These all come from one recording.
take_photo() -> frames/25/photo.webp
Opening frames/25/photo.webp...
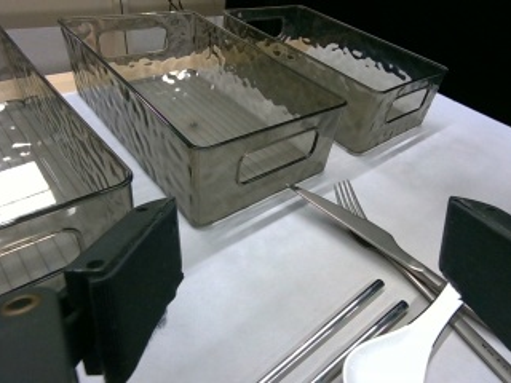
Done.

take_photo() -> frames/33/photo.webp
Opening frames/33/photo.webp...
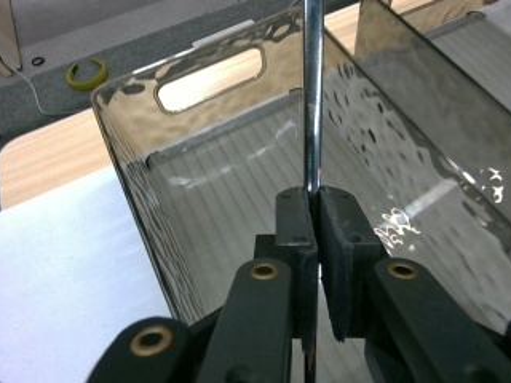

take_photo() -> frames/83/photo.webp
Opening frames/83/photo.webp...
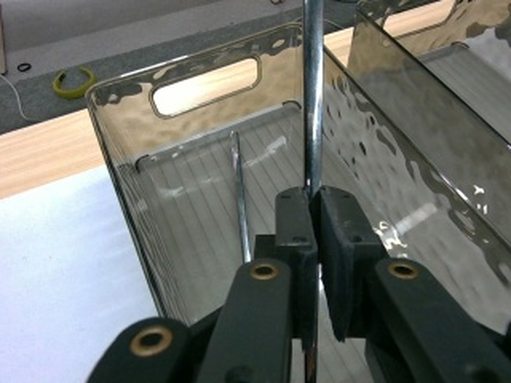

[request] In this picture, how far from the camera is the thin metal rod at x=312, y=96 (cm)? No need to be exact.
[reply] Around 9 centimetres.
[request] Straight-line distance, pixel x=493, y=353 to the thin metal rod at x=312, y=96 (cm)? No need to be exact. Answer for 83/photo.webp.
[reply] About 7 centimetres.
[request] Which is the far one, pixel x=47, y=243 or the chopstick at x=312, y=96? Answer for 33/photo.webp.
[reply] That's pixel x=47, y=243.
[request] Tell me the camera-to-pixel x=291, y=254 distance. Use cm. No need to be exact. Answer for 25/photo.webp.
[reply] Around 26 centimetres.
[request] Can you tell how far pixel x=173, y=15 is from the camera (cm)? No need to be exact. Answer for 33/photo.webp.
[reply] About 153 centimetres from the camera.
